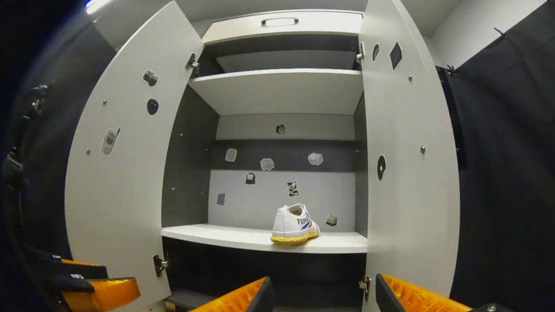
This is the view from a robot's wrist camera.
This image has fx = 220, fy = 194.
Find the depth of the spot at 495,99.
From where the picture was taken, the spot at 495,99 is about 55.9 cm away.
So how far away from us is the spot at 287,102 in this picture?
As far as I can tell, the spot at 287,102 is 68.5 cm from the camera.
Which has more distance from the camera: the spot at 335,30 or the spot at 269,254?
In this photo, of the spot at 269,254 and the spot at 335,30, the more distant one is the spot at 269,254.
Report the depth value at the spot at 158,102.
In camera coordinates, the spot at 158,102 has a depth of 44.8 cm.
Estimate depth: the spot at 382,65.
The camera sees the spot at 382,65 at a depth of 30.8 cm.
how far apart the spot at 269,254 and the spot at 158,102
Measured point to point, the spot at 269,254 and the spot at 158,102 are 61.2 cm apart.
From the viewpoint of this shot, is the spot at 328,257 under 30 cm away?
No.
